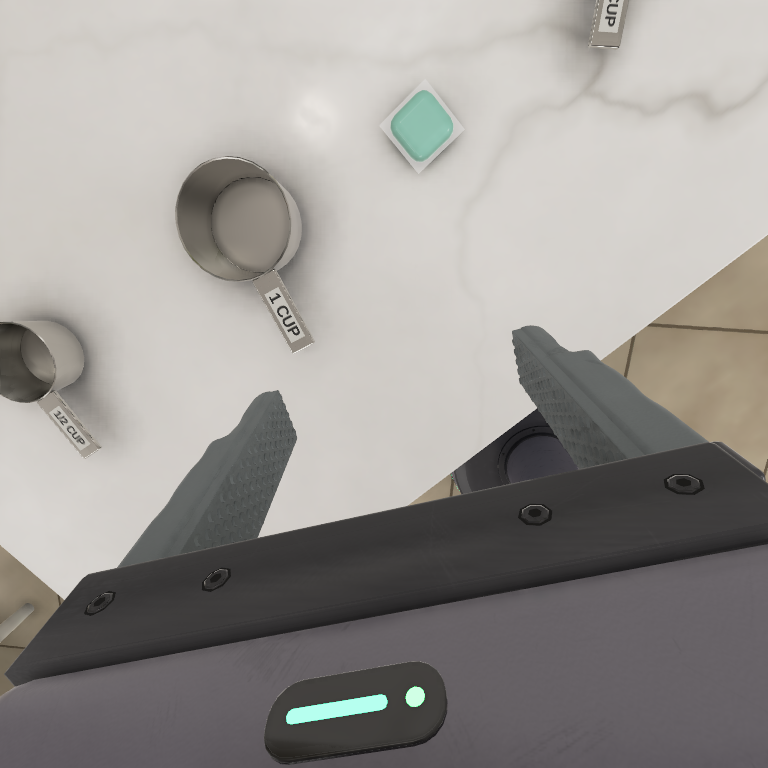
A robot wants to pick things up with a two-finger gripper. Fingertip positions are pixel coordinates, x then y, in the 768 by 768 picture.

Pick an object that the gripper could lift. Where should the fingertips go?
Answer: [[244, 291], [308, 195]]

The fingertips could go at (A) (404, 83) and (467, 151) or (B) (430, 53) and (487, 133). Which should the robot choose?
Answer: A

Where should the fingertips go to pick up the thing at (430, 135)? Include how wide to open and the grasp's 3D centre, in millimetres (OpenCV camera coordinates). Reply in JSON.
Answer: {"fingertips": [[387, 163], [457, 96]], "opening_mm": 67, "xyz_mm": [28, -187, 334]}

